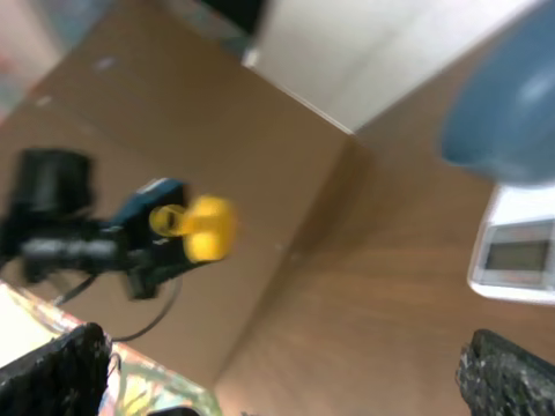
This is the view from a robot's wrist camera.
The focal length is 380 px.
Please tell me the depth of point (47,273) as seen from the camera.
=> 39.3 cm
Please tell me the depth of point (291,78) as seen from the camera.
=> 105.5 cm
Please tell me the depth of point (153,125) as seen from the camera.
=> 102.4 cm
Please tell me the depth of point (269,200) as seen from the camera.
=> 106.1 cm
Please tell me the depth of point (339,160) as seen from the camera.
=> 107.7 cm
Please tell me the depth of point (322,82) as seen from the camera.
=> 100.1 cm
